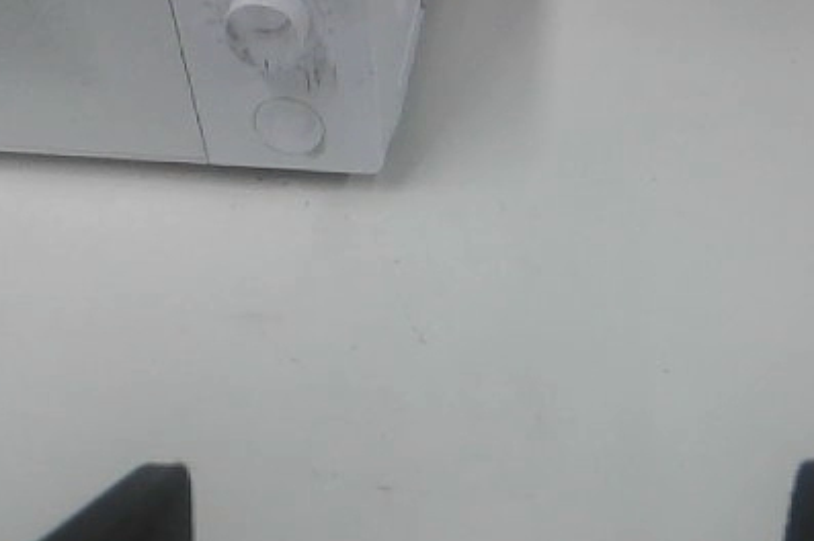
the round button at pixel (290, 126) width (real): 3.5 centimetres
